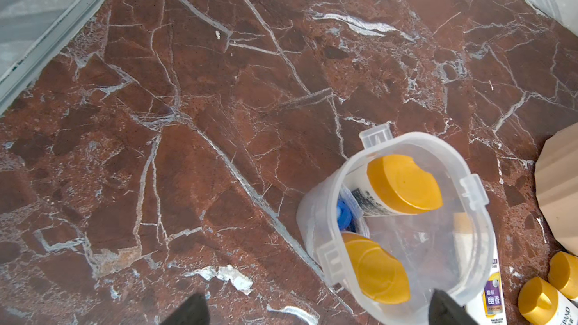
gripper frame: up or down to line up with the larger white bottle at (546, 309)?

Down.

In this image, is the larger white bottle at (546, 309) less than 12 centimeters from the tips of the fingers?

No.

